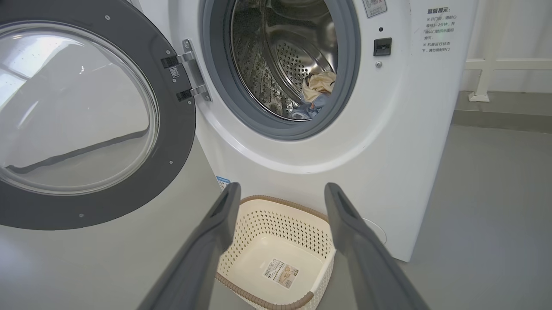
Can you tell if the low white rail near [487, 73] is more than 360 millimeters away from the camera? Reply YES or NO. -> YES
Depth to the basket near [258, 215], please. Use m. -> 0.581 meters.
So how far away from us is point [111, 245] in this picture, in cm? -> I'd estimate 68.7 centimeters.
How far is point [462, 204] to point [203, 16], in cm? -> The distance is about 77.7 centimeters.
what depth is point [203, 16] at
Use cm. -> The camera is 38.9 centimeters from point [203, 16].
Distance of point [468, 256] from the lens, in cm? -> Somewhere near 44.7 centimeters.
